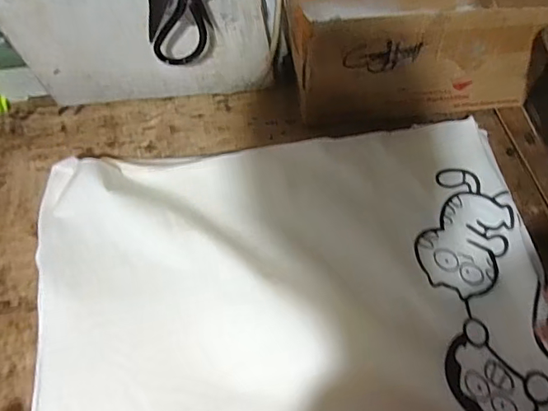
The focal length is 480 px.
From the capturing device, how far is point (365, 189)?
62.5 cm

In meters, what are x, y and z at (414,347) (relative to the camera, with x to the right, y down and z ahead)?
(0.159, 0.159, 0.534)

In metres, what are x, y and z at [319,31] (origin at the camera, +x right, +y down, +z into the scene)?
(0.055, -0.207, 0.562)

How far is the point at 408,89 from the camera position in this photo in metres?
0.664

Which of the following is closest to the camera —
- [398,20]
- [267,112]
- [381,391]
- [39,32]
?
[381,391]

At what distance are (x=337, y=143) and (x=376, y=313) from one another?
229 millimetres

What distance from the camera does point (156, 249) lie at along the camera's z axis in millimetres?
573

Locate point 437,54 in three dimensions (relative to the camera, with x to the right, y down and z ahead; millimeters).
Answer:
(222, -204, 614)

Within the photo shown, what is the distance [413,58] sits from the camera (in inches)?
23.98

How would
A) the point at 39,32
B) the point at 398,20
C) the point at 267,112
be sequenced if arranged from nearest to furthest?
the point at 398,20 → the point at 39,32 → the point at 267,112

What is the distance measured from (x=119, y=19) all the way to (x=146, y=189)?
0.720 ft

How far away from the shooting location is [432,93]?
2.233 ft

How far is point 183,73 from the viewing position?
2.367 ft

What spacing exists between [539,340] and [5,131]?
714 millimetres

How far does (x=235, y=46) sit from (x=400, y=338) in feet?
1.459

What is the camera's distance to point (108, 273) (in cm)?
56.3

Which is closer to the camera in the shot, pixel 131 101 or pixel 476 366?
pixel 476 366

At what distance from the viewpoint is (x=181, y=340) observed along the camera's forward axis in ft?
1.758

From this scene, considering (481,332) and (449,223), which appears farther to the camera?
(449,223)

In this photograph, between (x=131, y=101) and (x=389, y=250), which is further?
(x=131, y=101)

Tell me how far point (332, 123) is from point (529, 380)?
412mm

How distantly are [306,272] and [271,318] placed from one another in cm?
6.6

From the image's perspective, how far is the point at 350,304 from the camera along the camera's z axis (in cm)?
55.5
